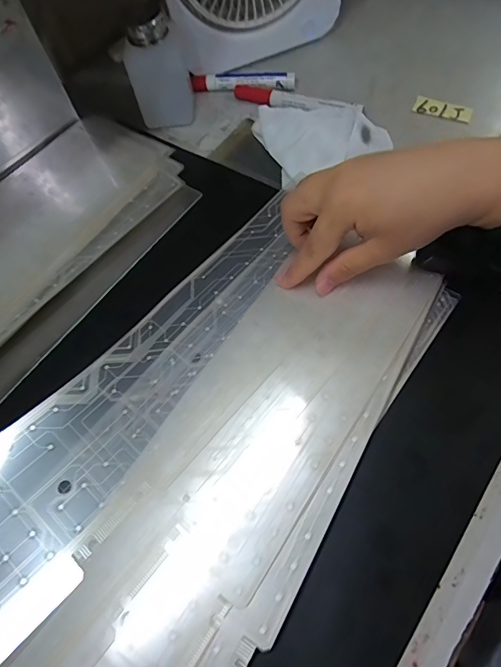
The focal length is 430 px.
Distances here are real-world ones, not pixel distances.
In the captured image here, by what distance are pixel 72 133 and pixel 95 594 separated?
16.37 inches

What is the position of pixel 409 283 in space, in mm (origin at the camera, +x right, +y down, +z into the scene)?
(125, -39, 338)

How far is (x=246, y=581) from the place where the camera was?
0.254m

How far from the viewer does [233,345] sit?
0.324 m

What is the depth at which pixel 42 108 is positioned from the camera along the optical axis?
0.409 metres

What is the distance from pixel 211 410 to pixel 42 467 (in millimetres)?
122

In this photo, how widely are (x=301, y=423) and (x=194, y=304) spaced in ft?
0.423

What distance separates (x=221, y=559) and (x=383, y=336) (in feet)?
0.619

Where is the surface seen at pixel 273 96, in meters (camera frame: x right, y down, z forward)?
(0.025, -0.251, 0.453)

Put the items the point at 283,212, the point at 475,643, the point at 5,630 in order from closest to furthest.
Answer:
the point at 5,630
the point at 283,212
the point at 475,643

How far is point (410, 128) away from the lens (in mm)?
425

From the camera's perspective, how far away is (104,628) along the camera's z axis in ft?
0.834

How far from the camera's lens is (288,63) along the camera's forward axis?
0.518m

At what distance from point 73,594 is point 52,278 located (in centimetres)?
23.4

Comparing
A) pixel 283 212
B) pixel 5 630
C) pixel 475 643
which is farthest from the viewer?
pixel 475 643

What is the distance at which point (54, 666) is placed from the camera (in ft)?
0.812

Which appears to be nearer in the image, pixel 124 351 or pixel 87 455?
pixel 87 455

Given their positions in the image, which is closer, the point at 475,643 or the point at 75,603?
the point at 75,603

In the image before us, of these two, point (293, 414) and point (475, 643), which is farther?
point (475, 643)

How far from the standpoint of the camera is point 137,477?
0.947ft

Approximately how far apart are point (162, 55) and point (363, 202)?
0.280 m

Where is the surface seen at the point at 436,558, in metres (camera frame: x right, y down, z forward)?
(0.113, 0.136, 0.259)

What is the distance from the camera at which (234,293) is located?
34.7cm
